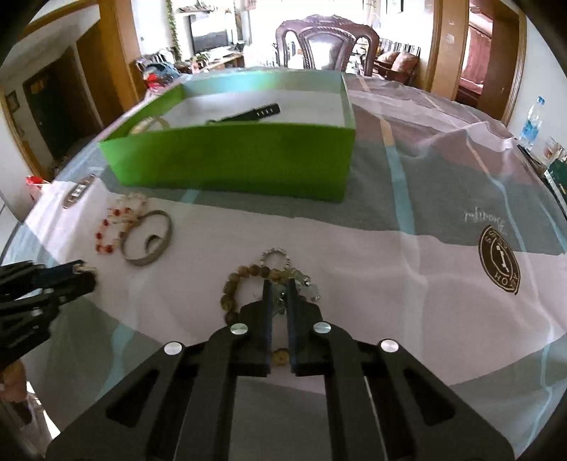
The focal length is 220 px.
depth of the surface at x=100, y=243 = 18 centimeters
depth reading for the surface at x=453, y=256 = 15 centimeters
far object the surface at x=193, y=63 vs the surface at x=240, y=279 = The surface at x=193, y=63
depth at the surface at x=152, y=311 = 14 centimeters
